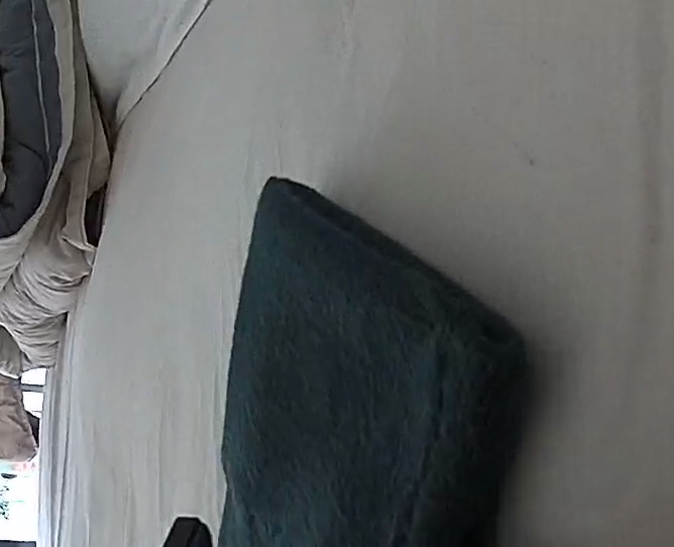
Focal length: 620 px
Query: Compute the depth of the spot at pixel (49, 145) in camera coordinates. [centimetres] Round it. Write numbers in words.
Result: sixty-eight centimetres
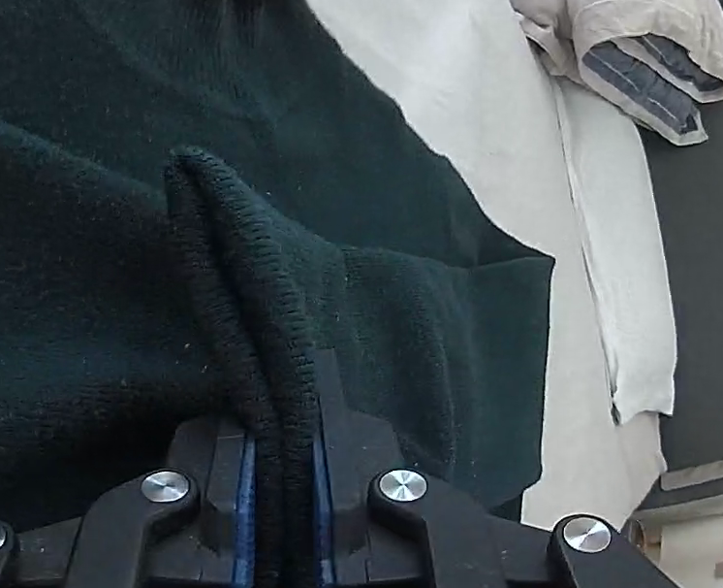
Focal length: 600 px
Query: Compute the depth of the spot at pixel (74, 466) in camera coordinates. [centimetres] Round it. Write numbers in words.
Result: eleven centimetres
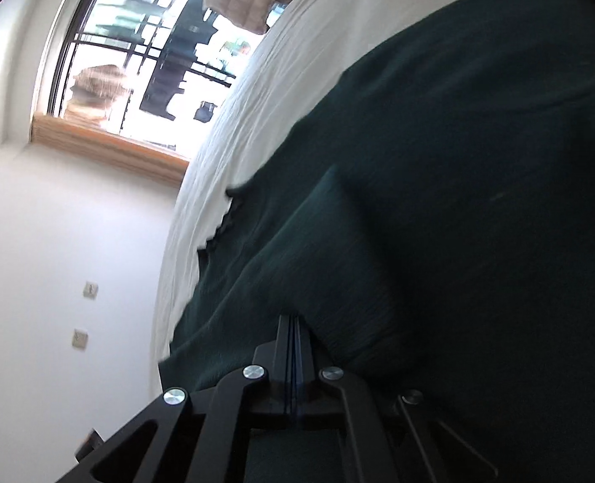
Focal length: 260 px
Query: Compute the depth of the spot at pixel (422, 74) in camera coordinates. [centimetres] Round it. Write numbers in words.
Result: nine centimetres
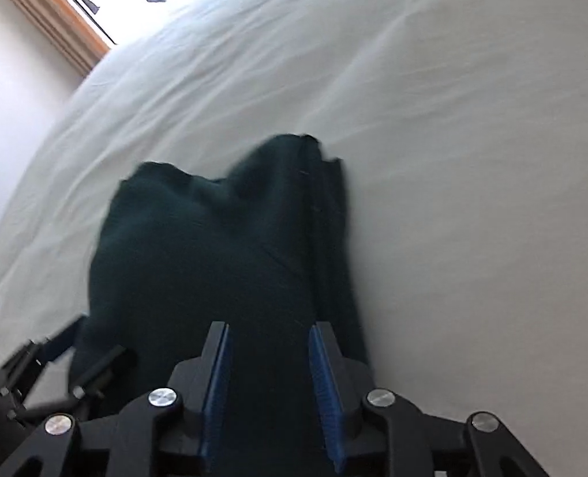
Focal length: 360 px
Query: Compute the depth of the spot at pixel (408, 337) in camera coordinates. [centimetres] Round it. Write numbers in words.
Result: nineteen centimetres
